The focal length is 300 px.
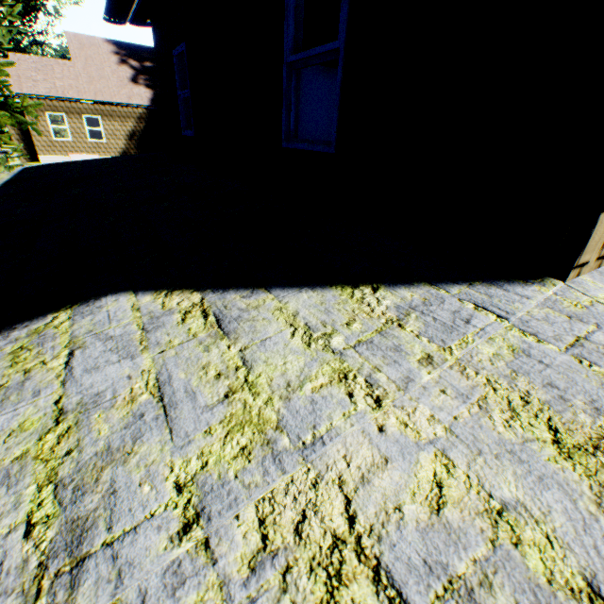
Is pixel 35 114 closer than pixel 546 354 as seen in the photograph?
No

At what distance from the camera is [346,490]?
0.90 m

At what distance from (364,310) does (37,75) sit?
29.0m

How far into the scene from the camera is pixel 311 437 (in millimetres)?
1040

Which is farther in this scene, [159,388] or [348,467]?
[159,388]

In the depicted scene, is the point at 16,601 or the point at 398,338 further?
the point at 398,338

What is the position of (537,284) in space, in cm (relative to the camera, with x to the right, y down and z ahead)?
(125, -9, 161)

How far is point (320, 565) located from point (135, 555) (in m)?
0.50

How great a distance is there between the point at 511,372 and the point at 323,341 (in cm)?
77

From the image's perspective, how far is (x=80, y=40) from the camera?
22141mm

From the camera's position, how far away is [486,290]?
1618 millimetres

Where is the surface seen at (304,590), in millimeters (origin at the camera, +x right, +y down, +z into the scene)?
(6, 693, 726)

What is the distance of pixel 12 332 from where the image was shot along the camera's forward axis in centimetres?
180

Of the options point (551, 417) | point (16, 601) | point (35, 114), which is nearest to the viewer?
point (16, 601)

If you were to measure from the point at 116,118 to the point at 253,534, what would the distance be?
92.5ft

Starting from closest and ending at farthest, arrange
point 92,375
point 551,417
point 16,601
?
point 16,601 → point 551,417 → point 92,375

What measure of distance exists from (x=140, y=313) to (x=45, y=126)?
26797 mm

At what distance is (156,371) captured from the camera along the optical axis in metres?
1.39

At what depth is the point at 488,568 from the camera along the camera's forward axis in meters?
0.72

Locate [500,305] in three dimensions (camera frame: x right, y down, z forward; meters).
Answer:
(0.99, 0.02, 1.50)

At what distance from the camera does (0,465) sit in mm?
1084

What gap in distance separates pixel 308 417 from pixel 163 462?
1.68ft

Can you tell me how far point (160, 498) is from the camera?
930mm
